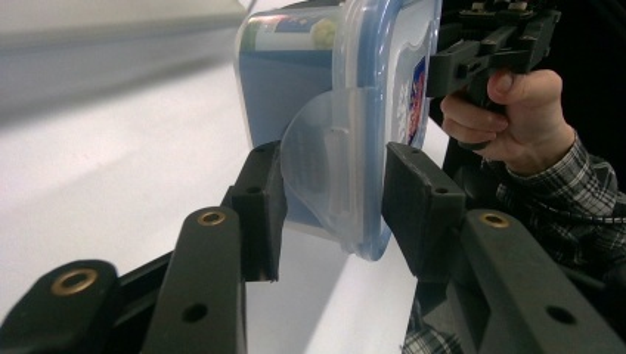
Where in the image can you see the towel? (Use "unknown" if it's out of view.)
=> unknown
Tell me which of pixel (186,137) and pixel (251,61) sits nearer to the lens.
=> pixel (251,61)
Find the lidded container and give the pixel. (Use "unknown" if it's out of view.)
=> (347,95)
